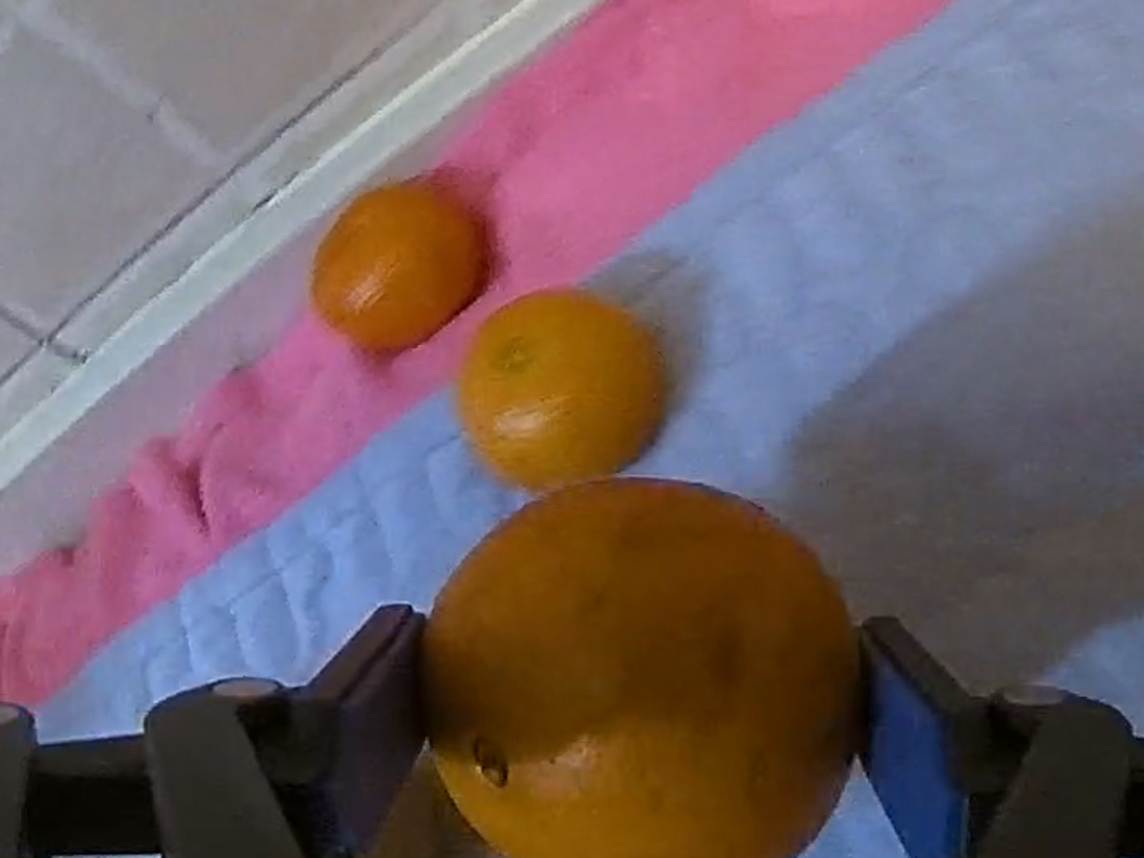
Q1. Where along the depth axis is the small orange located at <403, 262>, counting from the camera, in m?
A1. 0.275 meters

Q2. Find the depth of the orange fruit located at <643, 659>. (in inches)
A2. 4.5 inches

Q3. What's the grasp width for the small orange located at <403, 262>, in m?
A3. 0.043 meters

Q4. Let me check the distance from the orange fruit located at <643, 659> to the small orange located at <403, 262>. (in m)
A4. 0.177 meters

